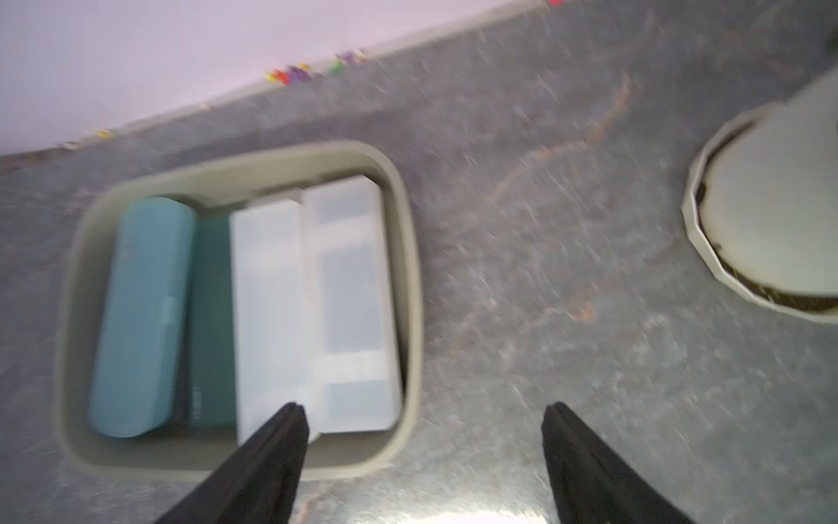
**If I push the storage box at x=173, y=453 from its left side, will it move toward the centre or away from the centre of the photo?**
Toward the centre

**If the camera had to face away from the storage box at x=173, y=453, which way would it rotate, right or left?**
Right

**Laying a cloth over one half of the frame, right or left, which half leaves the blue case at x=132, y=391 uncovered?**
Right

